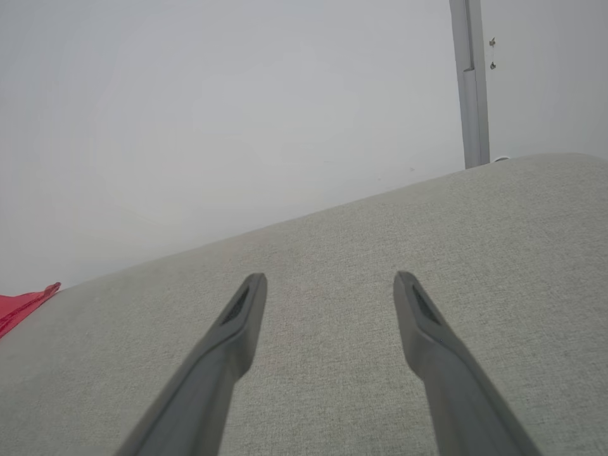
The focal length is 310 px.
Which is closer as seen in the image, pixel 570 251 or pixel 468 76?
pixel 570 251

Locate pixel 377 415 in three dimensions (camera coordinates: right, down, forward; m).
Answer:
(0.047, 0.122, 0.202)

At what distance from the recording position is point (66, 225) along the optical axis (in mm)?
695

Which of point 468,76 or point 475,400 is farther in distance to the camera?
point 468,76

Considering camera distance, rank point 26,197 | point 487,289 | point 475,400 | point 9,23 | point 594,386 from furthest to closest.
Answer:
point 26,197
point 9,23
point 487,289
point 594,386
point 475,400

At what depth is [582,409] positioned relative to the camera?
162 millimetres

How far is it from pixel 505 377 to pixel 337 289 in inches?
5.90

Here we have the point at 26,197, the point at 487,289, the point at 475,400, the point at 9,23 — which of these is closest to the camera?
the point at 475,400

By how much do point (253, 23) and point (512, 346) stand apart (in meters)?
0.535

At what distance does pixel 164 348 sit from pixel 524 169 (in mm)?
465

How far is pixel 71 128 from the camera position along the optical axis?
1.923 feet

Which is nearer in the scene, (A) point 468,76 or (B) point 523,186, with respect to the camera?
(B) point 523,186

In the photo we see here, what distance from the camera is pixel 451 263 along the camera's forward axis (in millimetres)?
278

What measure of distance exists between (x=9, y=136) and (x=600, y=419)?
0.877 metres

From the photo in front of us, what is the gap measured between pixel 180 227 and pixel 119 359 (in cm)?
37.9

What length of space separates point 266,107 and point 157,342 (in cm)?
40.2

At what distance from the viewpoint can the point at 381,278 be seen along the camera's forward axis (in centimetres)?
29.2

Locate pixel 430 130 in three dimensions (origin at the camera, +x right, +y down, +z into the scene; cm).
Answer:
(22.6, -17.5, 55.3)

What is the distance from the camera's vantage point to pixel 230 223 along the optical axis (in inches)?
26.43

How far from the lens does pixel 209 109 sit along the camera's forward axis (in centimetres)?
55.8

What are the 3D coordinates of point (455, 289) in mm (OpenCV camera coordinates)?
(125, 51, 254)

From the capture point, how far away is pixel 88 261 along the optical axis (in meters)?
0.744

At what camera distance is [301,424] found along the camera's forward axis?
215 millimetres
